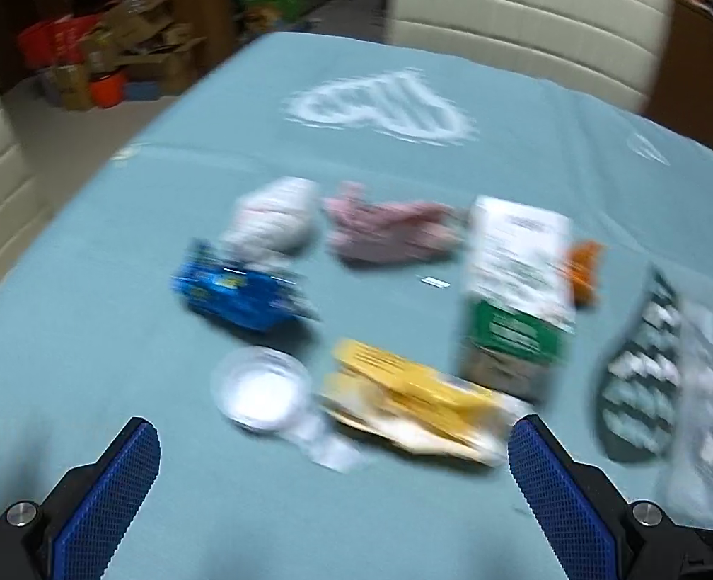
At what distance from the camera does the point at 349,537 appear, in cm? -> 16.5 centimeters.
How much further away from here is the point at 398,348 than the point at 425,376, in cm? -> 3.5 centimeters.
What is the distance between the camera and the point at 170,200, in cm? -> 29.3 centimeters.
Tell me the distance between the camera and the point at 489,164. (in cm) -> 33.2 centimeters.
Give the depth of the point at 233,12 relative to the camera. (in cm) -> 191.1 centimeters.
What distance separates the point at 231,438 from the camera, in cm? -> 19.1 centimeters.
